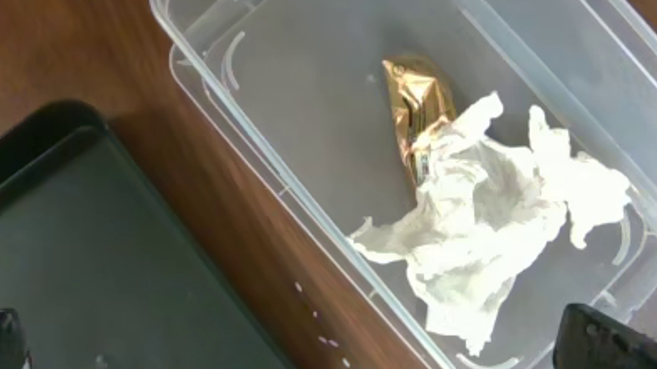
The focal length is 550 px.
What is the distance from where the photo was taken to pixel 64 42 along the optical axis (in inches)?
13.37

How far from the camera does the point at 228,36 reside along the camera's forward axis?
1.151 ft

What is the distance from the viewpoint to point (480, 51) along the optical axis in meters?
0.371

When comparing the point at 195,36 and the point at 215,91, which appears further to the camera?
the point at 195,36

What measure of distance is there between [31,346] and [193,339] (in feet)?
0.321

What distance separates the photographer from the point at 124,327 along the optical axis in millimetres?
332

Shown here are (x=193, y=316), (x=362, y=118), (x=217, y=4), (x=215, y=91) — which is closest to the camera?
(x=215, y=91)

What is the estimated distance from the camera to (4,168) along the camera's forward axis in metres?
0.316

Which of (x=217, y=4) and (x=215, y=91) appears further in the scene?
(x=217, y=4)

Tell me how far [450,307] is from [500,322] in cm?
7.2

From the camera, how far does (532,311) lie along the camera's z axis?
36.4 centimetres

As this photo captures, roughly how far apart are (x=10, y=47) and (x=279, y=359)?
263mm

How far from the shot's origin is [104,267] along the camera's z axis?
333 mm

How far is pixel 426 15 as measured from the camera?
1.210ft

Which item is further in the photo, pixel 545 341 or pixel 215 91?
pixel 545 341

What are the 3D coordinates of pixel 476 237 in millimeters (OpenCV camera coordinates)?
(79, 28, 300)

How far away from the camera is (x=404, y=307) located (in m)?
0.340

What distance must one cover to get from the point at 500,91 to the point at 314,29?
0.132 m

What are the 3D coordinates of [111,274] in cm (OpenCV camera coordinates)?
(-13.4, 5.5, 33.3)

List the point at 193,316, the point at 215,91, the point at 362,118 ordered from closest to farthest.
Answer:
the point at 215,91, the point at 193,316, the point at 362,118

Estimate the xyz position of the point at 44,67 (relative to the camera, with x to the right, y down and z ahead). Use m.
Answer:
(-0.184, -0.075, 0.337)

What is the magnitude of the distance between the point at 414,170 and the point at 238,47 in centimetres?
13.9

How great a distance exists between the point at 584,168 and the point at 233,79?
0.224 m
